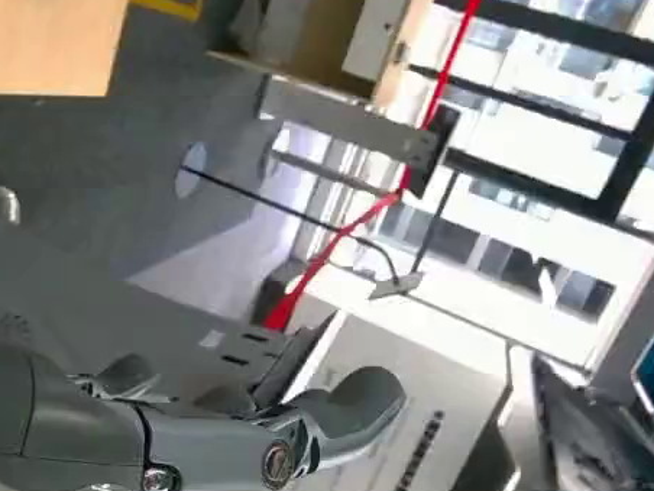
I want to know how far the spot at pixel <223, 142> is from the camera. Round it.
3.2 meters.
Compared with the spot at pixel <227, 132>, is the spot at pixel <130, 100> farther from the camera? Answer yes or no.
No.
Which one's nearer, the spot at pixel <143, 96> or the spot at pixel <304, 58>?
The spot at pixel <143, 96>.
